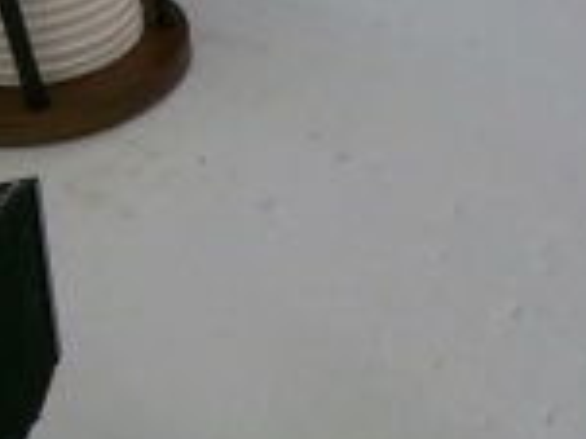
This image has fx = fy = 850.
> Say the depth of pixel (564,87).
Roughly 30.1 centimeters
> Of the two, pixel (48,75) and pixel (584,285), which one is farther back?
Pixel (48,75)
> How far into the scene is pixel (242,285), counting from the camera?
Roughly 23.0 centimeters
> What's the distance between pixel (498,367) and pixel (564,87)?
Roughly 13.3 centimeters
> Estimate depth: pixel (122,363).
Roughly 21.0 centimeters
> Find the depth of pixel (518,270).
Roughly 23.2 centimeters
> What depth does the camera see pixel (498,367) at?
Roughly 20.6 centimeters
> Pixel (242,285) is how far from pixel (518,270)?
Roughly 7.6 centimeters
